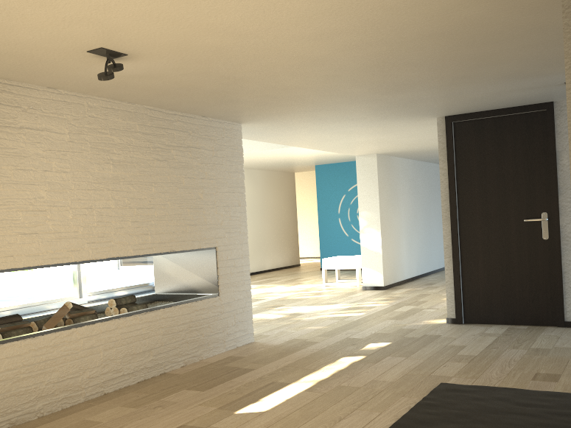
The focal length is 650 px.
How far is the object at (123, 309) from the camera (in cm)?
499.3
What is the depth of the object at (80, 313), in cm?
454.6
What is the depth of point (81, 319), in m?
4.470
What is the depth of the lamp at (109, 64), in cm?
330.5
